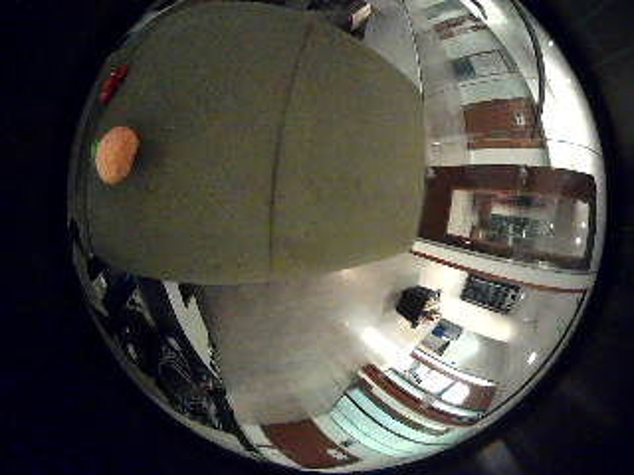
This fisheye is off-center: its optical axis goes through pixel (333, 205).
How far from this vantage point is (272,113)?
0.251 m

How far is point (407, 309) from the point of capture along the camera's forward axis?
1322mm

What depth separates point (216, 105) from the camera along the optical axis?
0.629 ft

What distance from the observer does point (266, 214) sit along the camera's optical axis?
265 mm

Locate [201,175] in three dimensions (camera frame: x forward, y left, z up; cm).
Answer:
(19.5, 22.8, 4.2)

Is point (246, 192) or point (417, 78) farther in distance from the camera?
point (417, 78)

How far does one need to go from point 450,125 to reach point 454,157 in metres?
0.368

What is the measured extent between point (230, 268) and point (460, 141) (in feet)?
6.907

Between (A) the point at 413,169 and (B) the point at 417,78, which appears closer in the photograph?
(A) the point at 413,169

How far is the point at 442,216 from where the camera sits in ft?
4.100

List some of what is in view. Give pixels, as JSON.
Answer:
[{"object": "orange toy", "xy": [117, 153]}, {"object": "red toy", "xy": [113, 84]}]

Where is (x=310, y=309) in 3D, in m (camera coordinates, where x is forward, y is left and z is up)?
(0.844, 0.172, -0.728)

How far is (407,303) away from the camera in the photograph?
136.8 centimetres

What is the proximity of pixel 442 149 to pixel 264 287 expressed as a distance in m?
2.092

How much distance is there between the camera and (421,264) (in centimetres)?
161.3

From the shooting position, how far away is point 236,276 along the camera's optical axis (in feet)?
0.779

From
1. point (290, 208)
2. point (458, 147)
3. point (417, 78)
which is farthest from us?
point (417, 78)

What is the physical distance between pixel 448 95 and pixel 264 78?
6.765 feet
